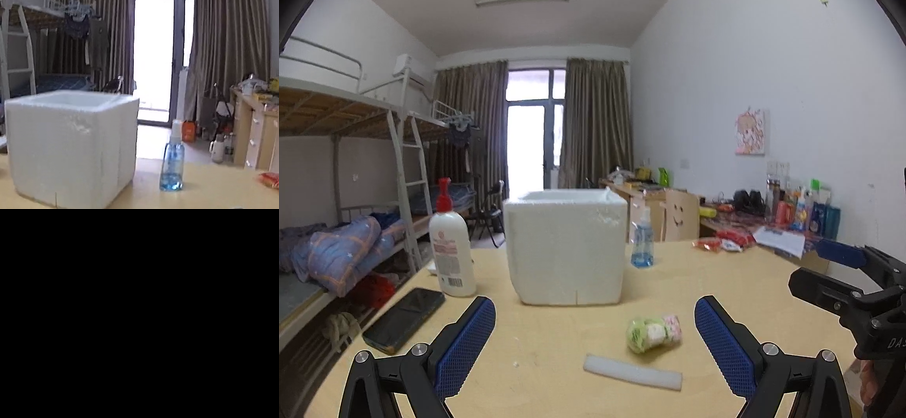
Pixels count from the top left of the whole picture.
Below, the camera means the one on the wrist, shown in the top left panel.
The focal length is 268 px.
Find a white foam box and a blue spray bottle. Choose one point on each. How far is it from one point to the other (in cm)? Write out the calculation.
White foam box: pixel (70, 149), depth ~ 36.5 cm
Blue spray bottle: pixel (173, 159), depth ~ 46.4 cm
Difference in the image plane ~ 16.8 cm
Depth difference = 46.4 - 36.5 = 9.9 cm
Total distance = sqrt(difference in the image plane**2 + depth difference**2) = sqrt(16.8**2 + 9.9**2) = 19.5 cm
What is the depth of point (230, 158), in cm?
261.9
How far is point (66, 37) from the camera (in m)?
3.955
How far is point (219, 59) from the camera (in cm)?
330.1
